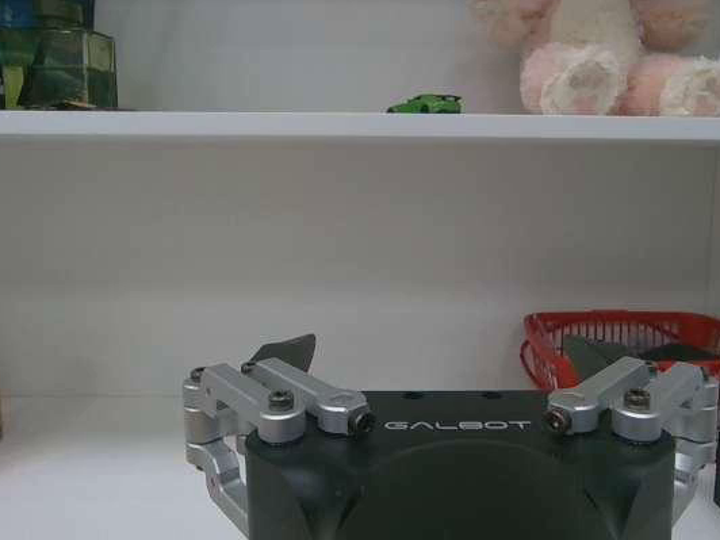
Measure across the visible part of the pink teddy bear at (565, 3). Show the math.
True span ≈ 24.6 cm
Edges: (471, 3), (707, 3)
Span in pixels = 707 - 471 = 236 px
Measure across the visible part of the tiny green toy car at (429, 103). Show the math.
True span ≈ 5.6 cm
Edges: (402, 103), (460, 105)
Span in pixels = √((460 - 402)² + (105 - 103)²) = 58 px
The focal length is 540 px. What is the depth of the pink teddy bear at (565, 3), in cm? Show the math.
Distance from the camera = focal length × true span / span in pixels = 540 × 24.6 / 236 = 56.3 cm
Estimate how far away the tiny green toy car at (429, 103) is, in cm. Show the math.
Distance from the camera = focal length × true span / span in pixels = 540 × 5.6 / 58 = 52.1 cm
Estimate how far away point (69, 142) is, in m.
0.66
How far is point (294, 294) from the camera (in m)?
0.69
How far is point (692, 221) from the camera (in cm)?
68.9
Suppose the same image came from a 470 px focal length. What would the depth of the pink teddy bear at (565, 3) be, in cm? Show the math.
Distance from the camera = focal length × true span / span in pixels = 470 × 24.6 / 236 = 49.0 cm
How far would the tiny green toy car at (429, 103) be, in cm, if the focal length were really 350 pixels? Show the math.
Distance from the camera = focal length × true span / span in pixels = 350 × 5.6 / 58 = 33.8 cm
